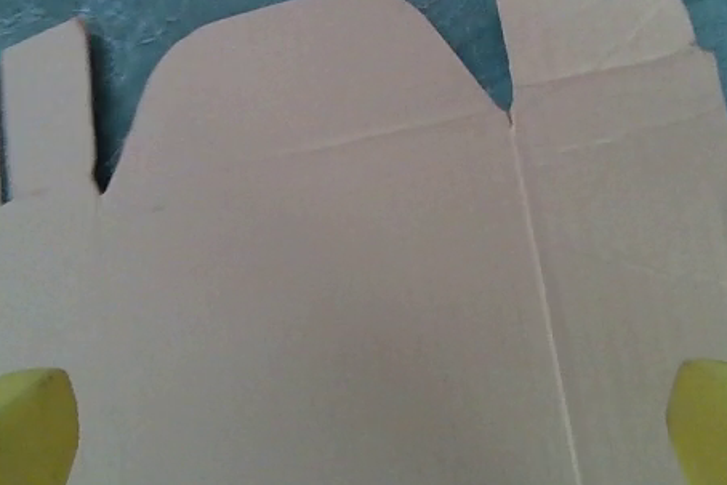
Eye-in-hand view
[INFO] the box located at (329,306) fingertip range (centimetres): 5.2
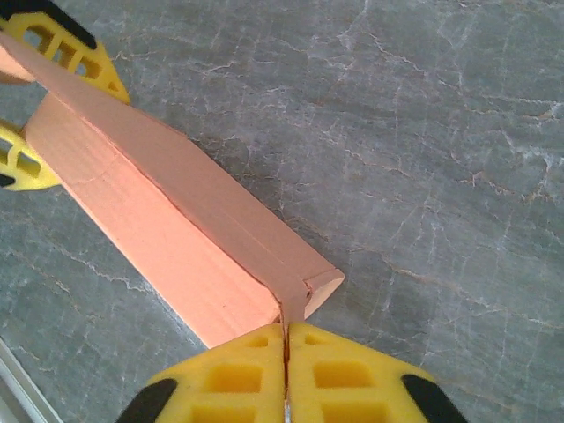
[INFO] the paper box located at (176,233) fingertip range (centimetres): 5.5
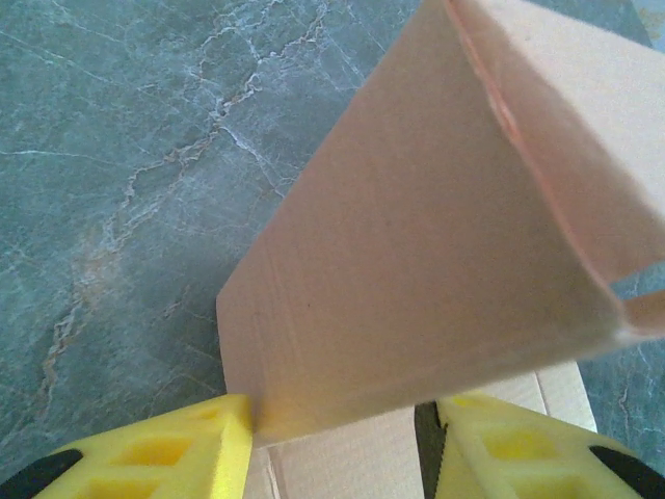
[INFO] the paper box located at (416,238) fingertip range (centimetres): 5.3
